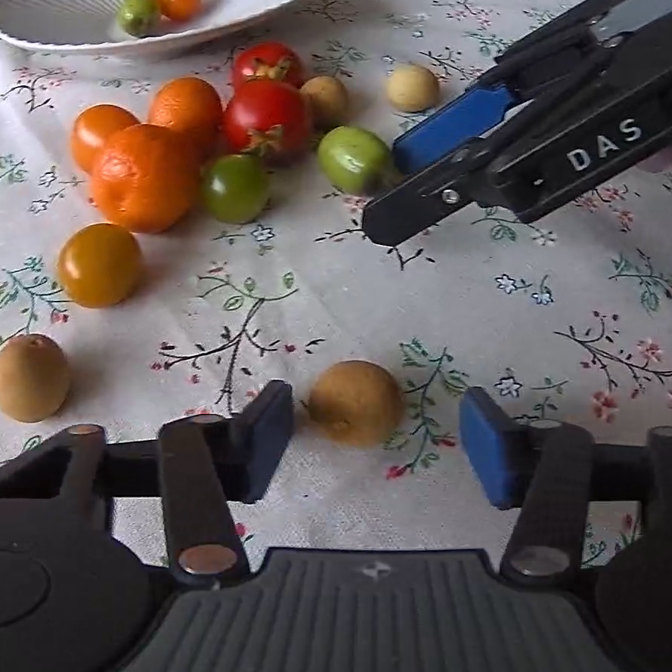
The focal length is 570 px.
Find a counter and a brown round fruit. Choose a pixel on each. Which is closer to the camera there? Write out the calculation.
Counter: pixel (544, 279), depth ≈ 21.4 cm
Brown round fruit: pixel (355, 401), depth ≈ 14.8 cm
Comparison: 14.8 < 21.4
Closer to the camera: brown round fruit
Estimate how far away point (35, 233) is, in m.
0.199
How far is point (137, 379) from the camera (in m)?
0.166
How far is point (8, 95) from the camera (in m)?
0.256
